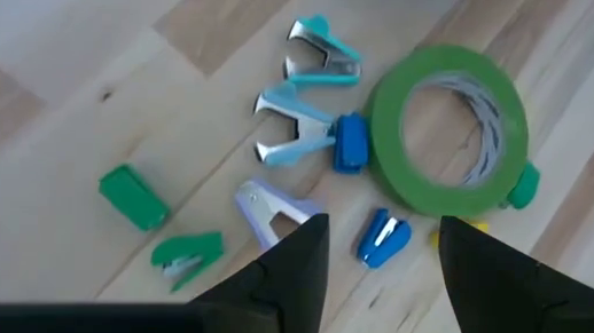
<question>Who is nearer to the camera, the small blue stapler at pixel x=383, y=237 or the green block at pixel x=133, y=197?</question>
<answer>the green block</answer>
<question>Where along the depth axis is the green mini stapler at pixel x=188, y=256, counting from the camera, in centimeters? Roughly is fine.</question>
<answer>21 centimeters</answer>
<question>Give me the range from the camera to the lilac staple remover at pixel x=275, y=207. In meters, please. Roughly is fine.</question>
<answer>0.23 meters</answer>
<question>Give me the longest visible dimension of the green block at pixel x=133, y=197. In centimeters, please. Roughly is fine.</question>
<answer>4 centimeters</answer>
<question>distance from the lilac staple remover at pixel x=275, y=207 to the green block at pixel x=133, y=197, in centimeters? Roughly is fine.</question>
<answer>8 centimeters</answer>
